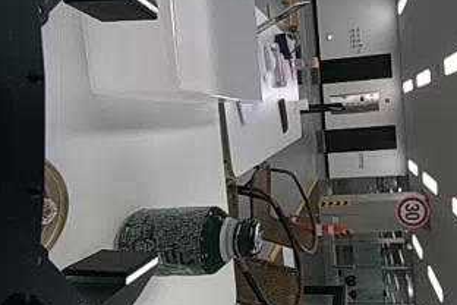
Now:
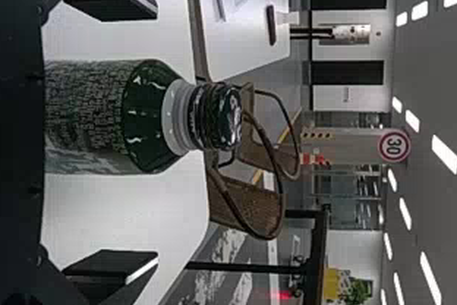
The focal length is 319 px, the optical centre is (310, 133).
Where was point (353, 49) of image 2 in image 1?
[364, 116]
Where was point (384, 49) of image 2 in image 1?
[394, 114]
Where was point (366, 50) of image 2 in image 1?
[377, 116]
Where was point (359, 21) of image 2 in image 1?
[368, 90]
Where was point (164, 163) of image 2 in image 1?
[219, 267]
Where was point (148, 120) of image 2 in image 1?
[212, 244]
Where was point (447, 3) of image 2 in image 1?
[448, 71]
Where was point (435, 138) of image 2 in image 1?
[455, 200]
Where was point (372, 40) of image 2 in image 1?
[382, 106]
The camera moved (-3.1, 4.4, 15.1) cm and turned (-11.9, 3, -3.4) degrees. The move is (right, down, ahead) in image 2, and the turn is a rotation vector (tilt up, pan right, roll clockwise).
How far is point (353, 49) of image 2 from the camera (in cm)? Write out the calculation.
In image 1: (364, 116)
Lens distortion: small
With the camera's turn undone = (364, 116) rotated by (11.9, -3, 3.4) degrees = (351, 51)
Parallax in x = 351 - 353 = -2 px, too small to triangulate
Depth by eye ≈ 822.3 cm
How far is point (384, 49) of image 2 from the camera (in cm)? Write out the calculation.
In image 1: (394, 114)
Lens distortion: small
With the camera's turn undone = (394, 114) rotated by (11.9, -3, 3.4) degrees = (382, 51)
Parallax in x = 382 - 384 = -2 px, too small to triangulate
Depth by eye ≈ 819.0 cm
